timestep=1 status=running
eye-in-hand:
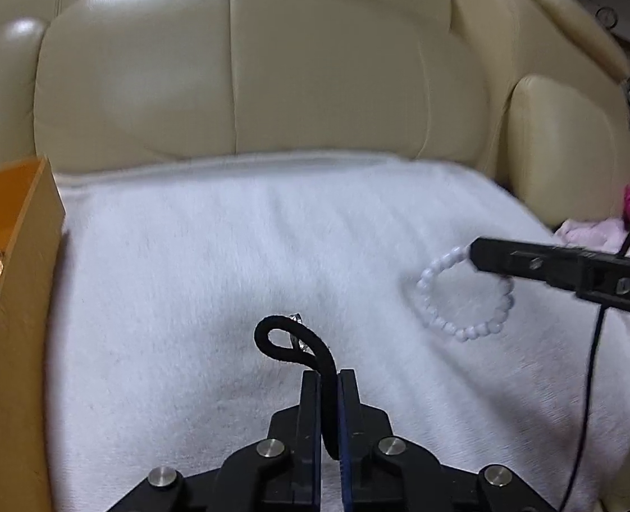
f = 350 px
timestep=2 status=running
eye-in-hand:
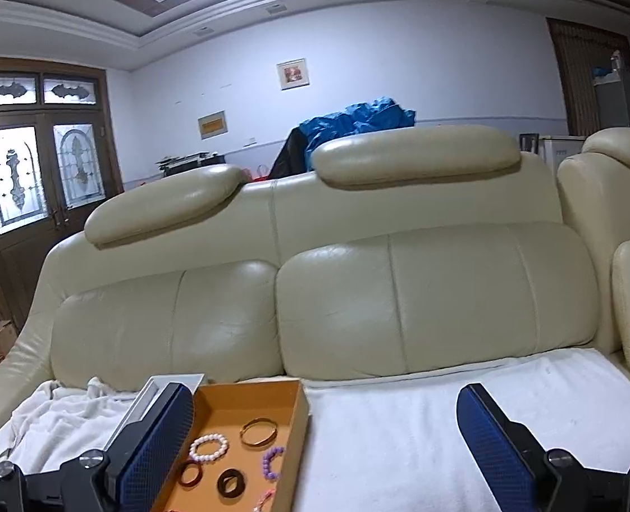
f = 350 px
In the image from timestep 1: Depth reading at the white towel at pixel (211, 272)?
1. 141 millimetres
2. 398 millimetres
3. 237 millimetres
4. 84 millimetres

3.

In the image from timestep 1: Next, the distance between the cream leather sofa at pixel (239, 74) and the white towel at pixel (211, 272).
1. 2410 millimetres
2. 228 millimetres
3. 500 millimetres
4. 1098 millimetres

2.

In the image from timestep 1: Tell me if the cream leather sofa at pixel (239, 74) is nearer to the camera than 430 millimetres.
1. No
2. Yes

2.

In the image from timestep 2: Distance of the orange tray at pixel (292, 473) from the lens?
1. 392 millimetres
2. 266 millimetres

1.

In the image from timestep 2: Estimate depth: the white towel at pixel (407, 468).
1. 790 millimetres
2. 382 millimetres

2.

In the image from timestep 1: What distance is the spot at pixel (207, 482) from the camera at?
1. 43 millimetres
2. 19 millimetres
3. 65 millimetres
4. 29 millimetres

3.

